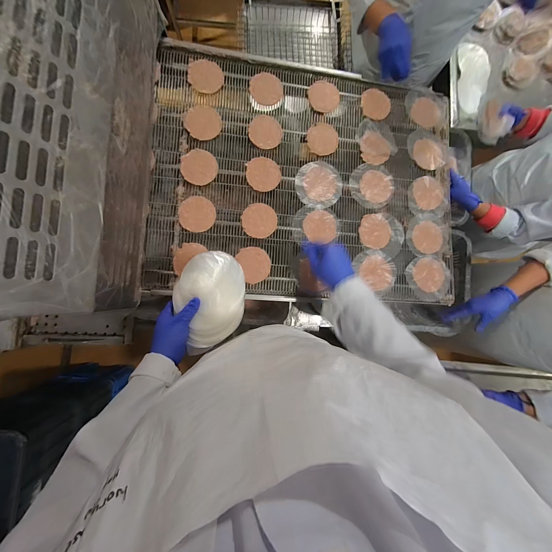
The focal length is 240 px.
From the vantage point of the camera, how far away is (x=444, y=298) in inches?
25.53

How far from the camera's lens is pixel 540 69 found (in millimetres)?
992

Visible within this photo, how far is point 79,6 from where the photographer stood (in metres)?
0.35

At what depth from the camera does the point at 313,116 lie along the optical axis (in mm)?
639

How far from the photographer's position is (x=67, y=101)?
33.4 cm

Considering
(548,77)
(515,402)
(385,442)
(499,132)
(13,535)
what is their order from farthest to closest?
(548,77), (499,132), (515,402), (13,535), (385,442)

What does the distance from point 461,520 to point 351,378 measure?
92mm

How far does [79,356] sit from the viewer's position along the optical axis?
148.7 cm

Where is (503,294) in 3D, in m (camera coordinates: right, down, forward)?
(0.631, 0.051, 0.668)

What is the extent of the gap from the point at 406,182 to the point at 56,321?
1168 millimetres

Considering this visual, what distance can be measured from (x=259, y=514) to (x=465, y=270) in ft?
3.29

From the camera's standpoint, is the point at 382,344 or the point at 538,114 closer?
the point at 382,344

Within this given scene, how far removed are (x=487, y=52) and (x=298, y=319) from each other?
1380 mm

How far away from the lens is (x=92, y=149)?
36.0 cm

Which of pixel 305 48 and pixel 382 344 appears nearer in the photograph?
pixel 382 344

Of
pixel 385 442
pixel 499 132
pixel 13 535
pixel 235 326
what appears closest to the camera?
pixel 385 442

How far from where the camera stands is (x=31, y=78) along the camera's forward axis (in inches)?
11.84

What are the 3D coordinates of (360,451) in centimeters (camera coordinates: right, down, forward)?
(4.1, 8.5, 11.7)

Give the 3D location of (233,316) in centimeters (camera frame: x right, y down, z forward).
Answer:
(-8.2, 7.8, 46.2)

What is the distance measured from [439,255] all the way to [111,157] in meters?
0.76

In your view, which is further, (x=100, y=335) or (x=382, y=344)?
(x=100, y=335)

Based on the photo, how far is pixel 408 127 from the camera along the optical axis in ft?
2.25

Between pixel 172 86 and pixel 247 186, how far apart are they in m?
0.31
